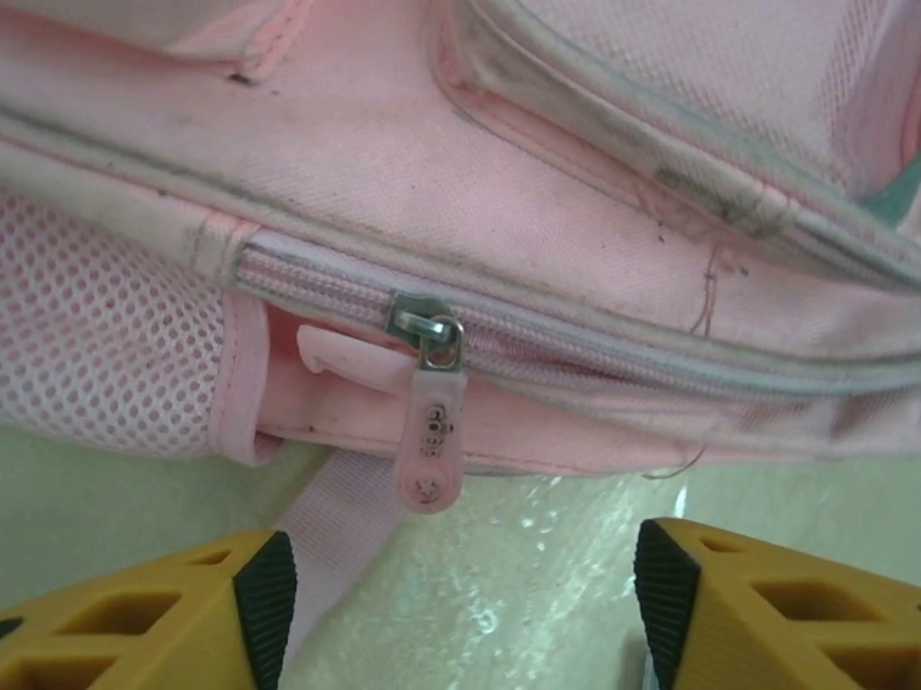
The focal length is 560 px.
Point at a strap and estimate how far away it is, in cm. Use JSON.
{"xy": [340, 523], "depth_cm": 15.0}
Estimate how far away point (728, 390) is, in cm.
11.2
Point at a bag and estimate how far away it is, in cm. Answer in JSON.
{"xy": [612, 229], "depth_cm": 10.8}
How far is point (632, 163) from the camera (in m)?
0.094
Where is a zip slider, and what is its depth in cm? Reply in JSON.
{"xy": [429, 456], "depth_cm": 10.4}
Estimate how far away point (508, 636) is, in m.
0.162
